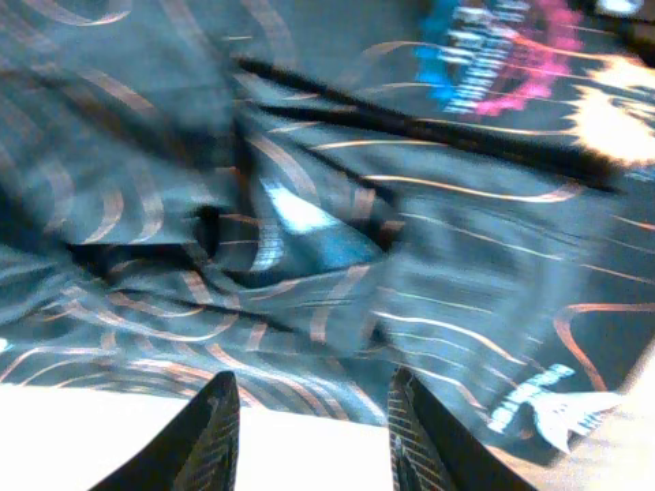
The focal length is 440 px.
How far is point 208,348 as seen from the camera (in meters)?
0.199

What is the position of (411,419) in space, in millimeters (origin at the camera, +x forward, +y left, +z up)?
(74, -14, -29)

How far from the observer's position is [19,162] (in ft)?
0.508

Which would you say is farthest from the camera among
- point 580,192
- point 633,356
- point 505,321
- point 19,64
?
point 633,356

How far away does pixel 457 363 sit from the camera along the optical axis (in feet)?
0.646

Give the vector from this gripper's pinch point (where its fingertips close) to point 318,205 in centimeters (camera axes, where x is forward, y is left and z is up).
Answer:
(7.1, 0.0, 5.0)

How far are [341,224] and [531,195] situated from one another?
2.74 inches

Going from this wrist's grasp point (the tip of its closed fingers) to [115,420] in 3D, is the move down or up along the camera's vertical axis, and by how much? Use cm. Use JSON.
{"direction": "down", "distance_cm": 5.6}

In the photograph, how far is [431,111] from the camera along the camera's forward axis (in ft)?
0.501

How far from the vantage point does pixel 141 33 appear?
13.7 centimetres

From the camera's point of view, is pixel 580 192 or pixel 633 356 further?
pixel 633 356

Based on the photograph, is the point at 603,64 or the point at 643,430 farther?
the point at 643,430

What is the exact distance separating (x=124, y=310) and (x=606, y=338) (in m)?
0.212

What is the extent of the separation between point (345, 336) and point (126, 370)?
0.106 m

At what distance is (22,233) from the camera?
16.5 centimetres

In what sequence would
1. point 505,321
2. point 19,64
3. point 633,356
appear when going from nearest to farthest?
point 19,64 → point 505,321 → point 633,356

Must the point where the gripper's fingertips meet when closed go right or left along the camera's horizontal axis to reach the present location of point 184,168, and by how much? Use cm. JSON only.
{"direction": "left", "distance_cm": 4.8}

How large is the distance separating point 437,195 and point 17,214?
0.158 m

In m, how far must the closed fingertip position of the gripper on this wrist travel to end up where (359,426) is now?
0.149

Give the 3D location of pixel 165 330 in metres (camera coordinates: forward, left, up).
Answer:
(0.194, 0.072, -0.038)

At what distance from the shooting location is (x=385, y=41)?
141 millimetres

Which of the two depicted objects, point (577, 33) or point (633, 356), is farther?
point (633, 356)

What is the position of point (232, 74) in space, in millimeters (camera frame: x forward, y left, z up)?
(144, 31, 56)

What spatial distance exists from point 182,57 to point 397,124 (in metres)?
0.075

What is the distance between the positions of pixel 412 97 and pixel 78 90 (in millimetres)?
112

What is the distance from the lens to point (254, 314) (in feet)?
0.623

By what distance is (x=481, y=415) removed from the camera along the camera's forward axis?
22.1 cm
